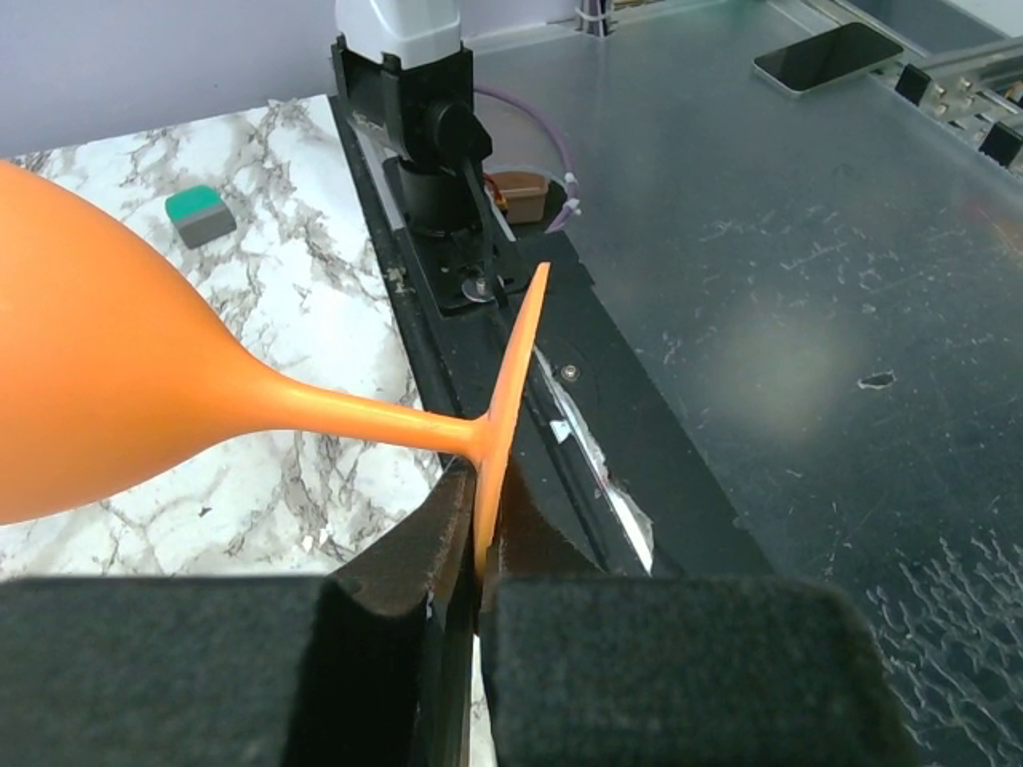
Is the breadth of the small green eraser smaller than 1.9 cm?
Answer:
Nope.
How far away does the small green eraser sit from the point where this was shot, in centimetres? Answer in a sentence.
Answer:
I'd estimate 50 cm.
